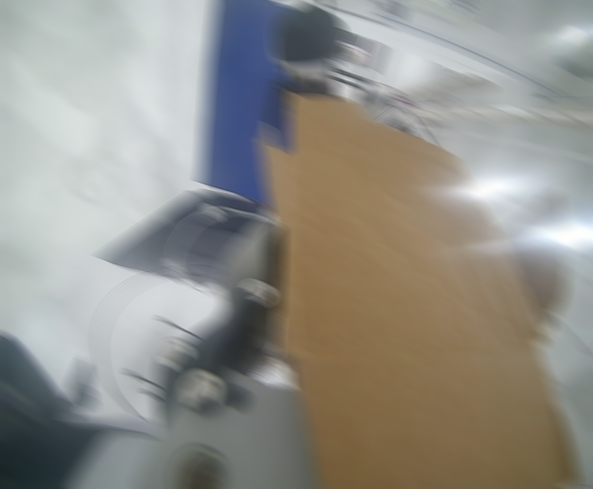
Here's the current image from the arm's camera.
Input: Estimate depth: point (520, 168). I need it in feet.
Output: 14.8
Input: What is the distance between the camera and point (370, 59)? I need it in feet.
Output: 18.7
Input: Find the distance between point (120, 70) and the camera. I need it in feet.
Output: 0.7
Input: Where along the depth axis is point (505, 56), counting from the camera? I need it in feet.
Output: 13.4
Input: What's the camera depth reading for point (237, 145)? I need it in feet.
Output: 1.7
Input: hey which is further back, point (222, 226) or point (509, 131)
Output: point (509, 131)
